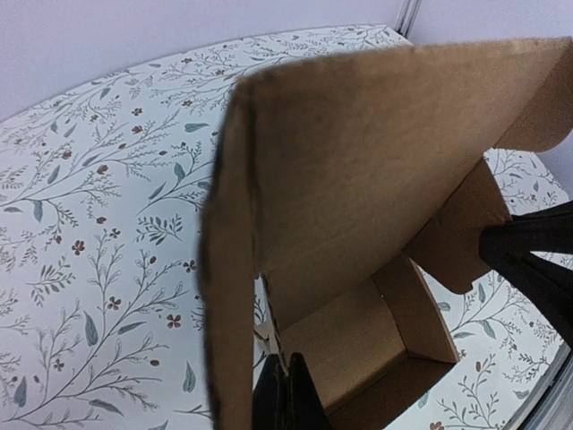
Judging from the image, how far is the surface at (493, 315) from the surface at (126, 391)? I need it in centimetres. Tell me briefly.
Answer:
Just about 37.5 cm.
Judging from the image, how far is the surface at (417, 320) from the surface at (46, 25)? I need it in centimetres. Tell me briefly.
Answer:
Just about 60.5 cm.
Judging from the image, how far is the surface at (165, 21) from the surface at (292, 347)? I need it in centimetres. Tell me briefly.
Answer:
Just about 51.6 cm.
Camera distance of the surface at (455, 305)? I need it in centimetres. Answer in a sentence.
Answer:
It's roughly 27.5 cm from the lens.
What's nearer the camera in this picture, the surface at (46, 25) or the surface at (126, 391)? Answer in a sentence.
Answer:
It looks like the surface at (126, 391) is nearer.
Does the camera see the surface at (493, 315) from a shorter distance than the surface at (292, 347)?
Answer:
nope
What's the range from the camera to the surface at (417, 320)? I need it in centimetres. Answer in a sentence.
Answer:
It's roughly 20.4 cm from the lens.
